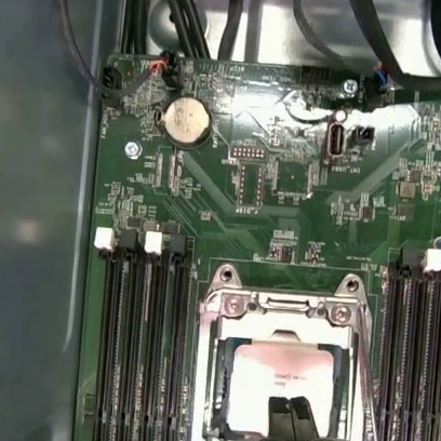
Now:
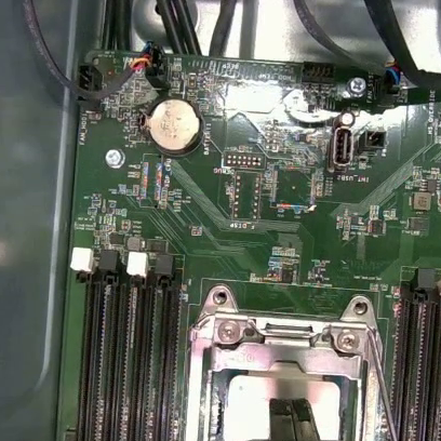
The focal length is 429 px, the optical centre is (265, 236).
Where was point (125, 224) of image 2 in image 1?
[142, 209]
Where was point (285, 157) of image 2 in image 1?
[285, 150]
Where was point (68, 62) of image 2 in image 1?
[93, 64]
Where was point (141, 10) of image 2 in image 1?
[156, 18]
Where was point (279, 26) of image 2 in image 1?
[280, 34]
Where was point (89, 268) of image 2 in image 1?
[110, 246]
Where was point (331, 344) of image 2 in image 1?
[326, 317]
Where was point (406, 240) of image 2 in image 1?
[394, 225]
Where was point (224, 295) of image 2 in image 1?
[229, 273]
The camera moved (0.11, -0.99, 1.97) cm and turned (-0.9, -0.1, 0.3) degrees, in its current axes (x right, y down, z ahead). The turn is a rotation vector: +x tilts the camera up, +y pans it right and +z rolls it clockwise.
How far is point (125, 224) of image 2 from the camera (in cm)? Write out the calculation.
In image 1: (142, 209)
Lens distortion: small
Corrected for the turn = (142, 209) rotated by (0.9, 0.1, -0.3) degrees = (143, 203)
Shift in y = 203 - 224 = -21 px
Pixels from centre = 203 - 236 = -33 px
Depth = (focal length · move down - pixels from centre · move ahead) / shift = (429 · (-0.99) - (-33) · 1.97) / (-21) = (-424.71 - (-65.01)) / (-21) = -359.7 / (-21) = 17.1 cm
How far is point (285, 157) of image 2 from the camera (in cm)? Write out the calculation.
In image 1: (285, 150)
Lens distortion: small
Corrected for the turn = (285, 150) rotated by (0.9, 0.1, -0.3) degrees = (285, 143)
Shift in y = 143 - 157 = -14 px
Pixels from centre = 143 - 236 = -93 px
Depth = (focal length · move down - pixels from centre · move ahead) / shift = (429 · (-0.99) - (-93) · 1.97) / (-14) = (-424.71 - (-183.21)) / (-14) = -241.5 / (-14) = 17.2 cm
